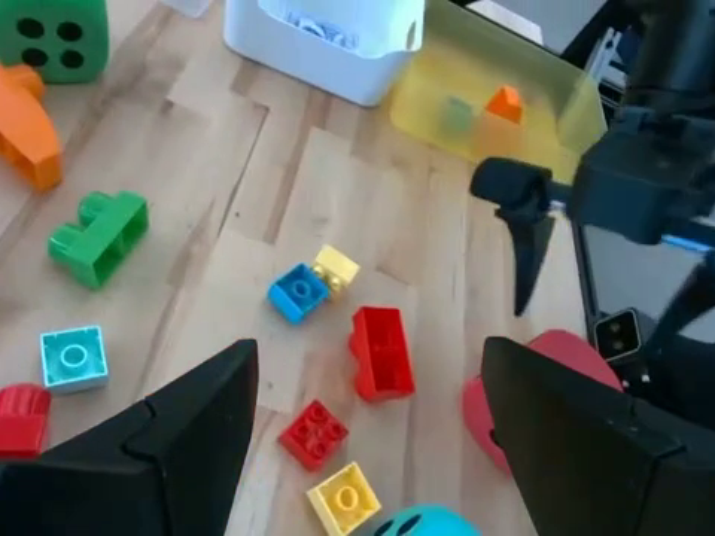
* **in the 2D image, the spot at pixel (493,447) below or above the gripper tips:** below
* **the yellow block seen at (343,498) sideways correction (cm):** left 0.3
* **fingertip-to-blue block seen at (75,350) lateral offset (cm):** left 16.0
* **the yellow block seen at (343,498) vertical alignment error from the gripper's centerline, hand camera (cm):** down 18.0
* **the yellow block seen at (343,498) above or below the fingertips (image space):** below
